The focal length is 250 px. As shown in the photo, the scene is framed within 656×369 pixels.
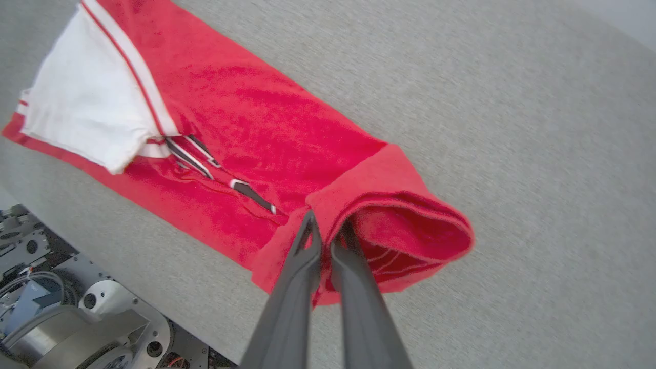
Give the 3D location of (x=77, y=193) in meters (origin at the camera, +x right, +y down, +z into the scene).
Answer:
(-0.238, 0.010, 0.231)

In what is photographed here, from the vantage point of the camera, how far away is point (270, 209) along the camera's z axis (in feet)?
0.654

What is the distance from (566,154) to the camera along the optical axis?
0.713ft

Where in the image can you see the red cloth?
(389, 205)

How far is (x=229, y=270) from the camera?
0.216 m

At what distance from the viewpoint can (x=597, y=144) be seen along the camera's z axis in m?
0.221

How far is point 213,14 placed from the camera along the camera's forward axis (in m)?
0.227

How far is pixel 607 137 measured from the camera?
223 millimetres

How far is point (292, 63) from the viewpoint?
0.221 meters

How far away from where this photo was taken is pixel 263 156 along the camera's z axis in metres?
0.202

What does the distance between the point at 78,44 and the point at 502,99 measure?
1.249 feet

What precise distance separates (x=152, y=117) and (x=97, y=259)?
156mm

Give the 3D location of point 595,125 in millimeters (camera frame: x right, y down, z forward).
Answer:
(252, -55, 224)

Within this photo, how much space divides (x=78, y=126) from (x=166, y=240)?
0.123 m

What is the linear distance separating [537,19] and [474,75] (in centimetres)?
10.5
